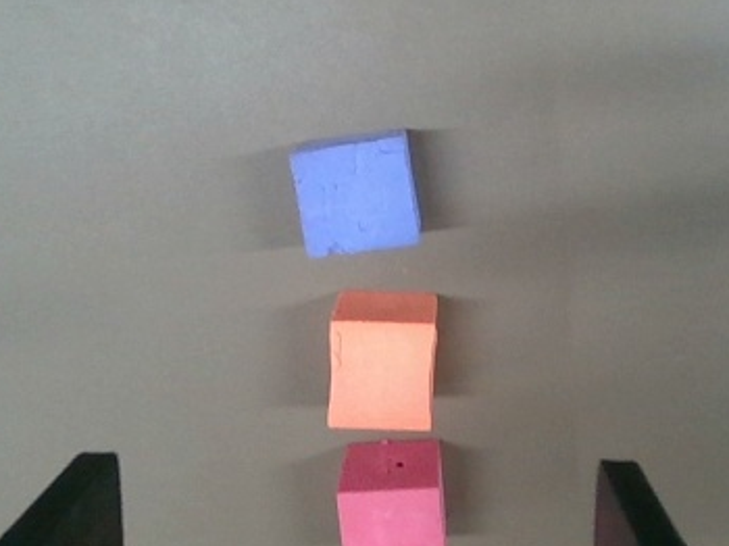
Which of the pinkish-red cube at <392, 503> or the purple-blue cube at <355, 182> survives longer if the picture is cropped downward from its top?
A: the purple-blue cube
B: the pinkish-red cube
B

If the screen darkens row by row starting at the top, which of the purple-blue cube at <355, 182> or the pinkish-red cube at <392, 503> goes dark first?
A: the pinkish-red cube
B: the purple-blue cube
B

